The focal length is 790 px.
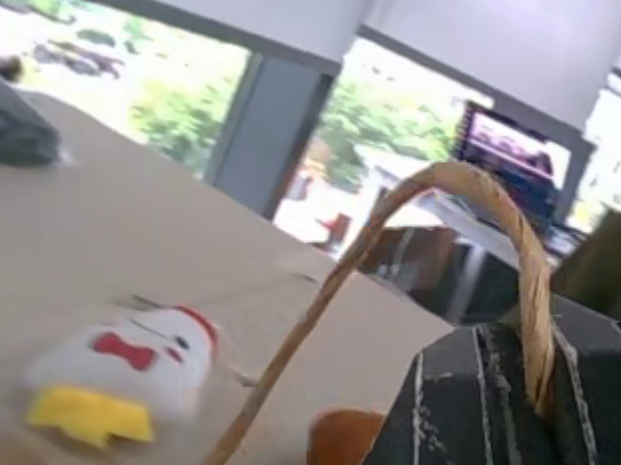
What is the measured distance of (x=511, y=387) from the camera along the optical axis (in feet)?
0.232

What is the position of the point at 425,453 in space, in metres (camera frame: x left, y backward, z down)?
(-0.009, -0.063, 0.018)

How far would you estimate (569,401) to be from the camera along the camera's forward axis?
0.065 m

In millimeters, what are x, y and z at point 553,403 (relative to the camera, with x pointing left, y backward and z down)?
(-21, -67, 15)

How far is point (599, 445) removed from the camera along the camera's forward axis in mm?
60

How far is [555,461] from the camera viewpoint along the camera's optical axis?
0.062 m

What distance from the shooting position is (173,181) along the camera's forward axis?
2.591ft

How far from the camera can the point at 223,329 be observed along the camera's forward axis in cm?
52.7

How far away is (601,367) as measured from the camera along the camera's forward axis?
68 mm

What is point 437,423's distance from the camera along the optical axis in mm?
66

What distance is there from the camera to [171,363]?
373 millimetres
